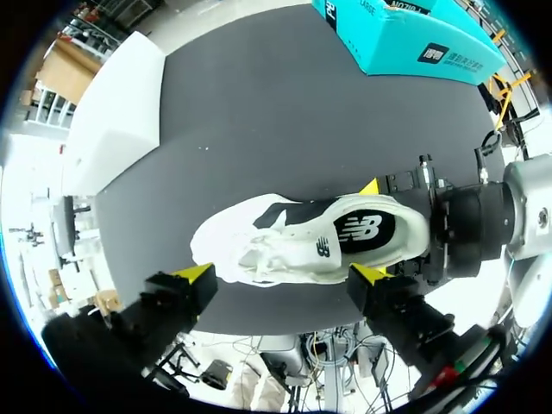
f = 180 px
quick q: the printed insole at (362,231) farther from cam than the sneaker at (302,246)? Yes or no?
yes
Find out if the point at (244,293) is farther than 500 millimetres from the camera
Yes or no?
no
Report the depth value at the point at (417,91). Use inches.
8.4
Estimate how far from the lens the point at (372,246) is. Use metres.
0.198
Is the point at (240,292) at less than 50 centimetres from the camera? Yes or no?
yes
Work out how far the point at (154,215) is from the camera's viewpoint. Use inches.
11.9
